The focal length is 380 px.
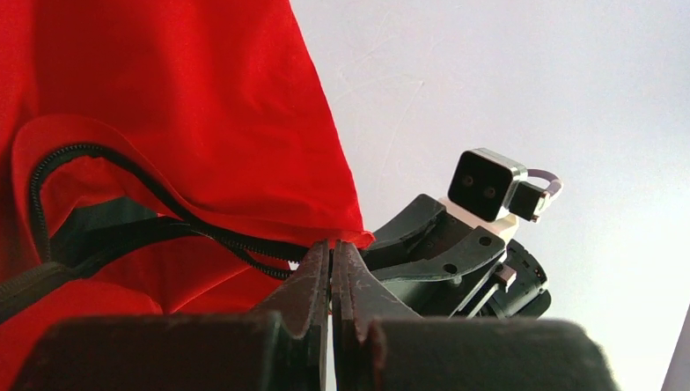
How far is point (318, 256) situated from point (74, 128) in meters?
0.12

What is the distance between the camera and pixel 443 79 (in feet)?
1.91

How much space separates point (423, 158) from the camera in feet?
1.98

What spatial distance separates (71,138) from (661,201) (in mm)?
886

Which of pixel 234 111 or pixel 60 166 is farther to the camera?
pixel 234 111

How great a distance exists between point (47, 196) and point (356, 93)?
455 millimetres

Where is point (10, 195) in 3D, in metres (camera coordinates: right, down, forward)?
(-0.126, 0.000, 0.139)

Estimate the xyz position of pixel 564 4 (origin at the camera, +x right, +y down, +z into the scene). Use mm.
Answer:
(340, -295, 588)

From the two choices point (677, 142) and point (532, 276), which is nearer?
point (532, 276)

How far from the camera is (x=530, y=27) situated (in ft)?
1.93

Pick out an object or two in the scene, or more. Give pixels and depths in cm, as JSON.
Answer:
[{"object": "dark zipper", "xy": [230, 241], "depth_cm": 17.6}]

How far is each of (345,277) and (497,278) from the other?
172 millimetres

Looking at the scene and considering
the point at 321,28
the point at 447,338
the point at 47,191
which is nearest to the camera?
the point at 447,338

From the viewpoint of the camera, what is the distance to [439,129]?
59.9 cm

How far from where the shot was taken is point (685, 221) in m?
0.72

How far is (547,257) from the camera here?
0.68 meters

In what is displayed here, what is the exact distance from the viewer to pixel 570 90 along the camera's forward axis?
2.042ft

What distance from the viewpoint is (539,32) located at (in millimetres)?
591
